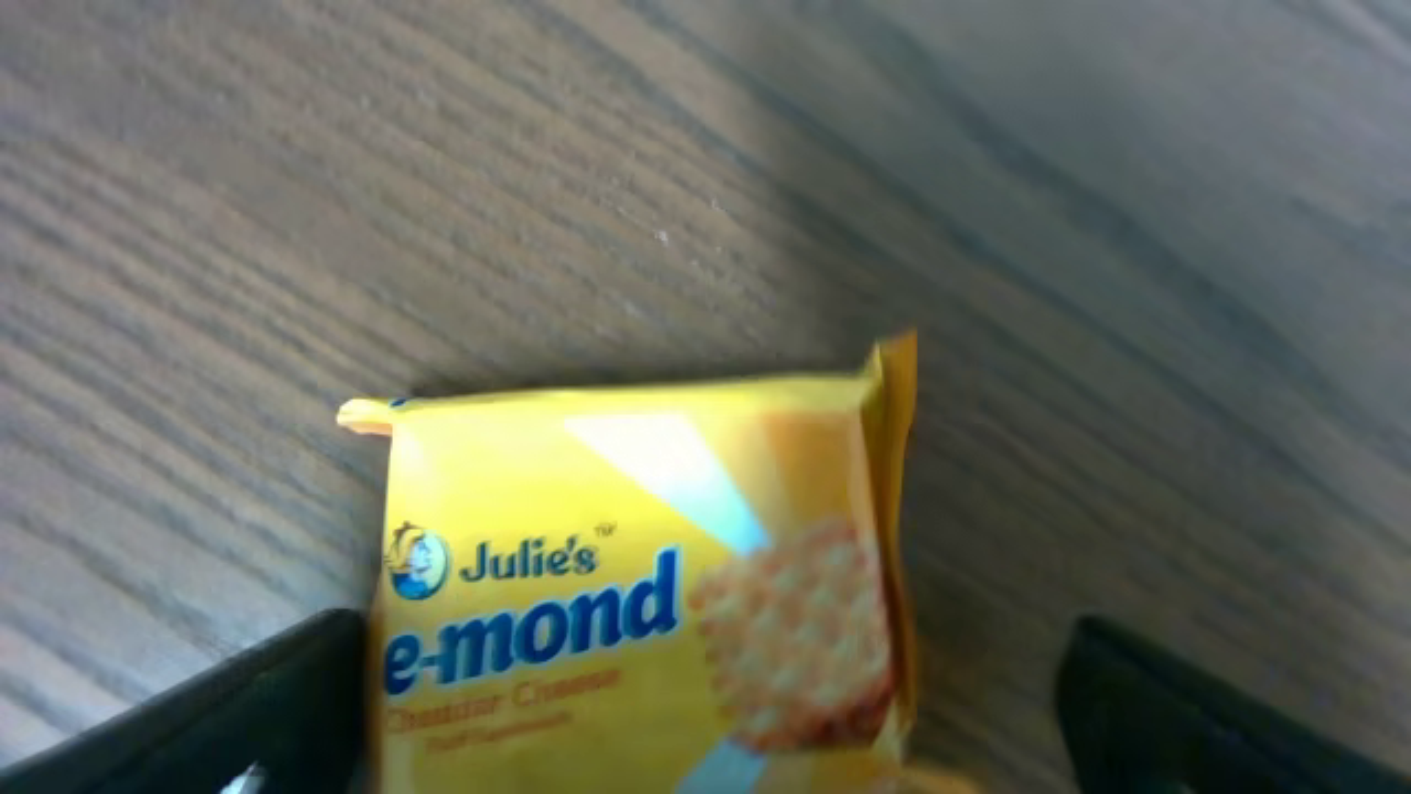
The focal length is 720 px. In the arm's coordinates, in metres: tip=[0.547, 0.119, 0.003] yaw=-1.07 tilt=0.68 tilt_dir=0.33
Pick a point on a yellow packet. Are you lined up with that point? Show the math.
Yellow packet: pixel (644, 638)
Spot straight below the gripper: (704, 651)
Offset right in the image ≈ -0.009 m
Offset up in the image ≈ 0.003 m
Image right, in the arm's axes = (cos(yaw), sin(yaw)) = (cos(-1.07), sin(-1.07)) = (0.480, -0.877)
Image up, in the arm's axes = (-sin(yaw), cos(yaw)) = (0.877, 0.480)
Move = offset right * image right + offset up * image up = -0.009 * (0.480, -0.877) + 0.003 * (0.877, 0.480) = (-0.002, 0.009) m
Goal = tip + move = (0.547, 0.119) + (-0.002, 0.009) = (0.545, 0.128) m
Distance to move = sqrt((-0.002)^2 + 0.009^2) = 0.009 m
Lined up (within 0.02 m)? 0.009 < 0.02, so yes
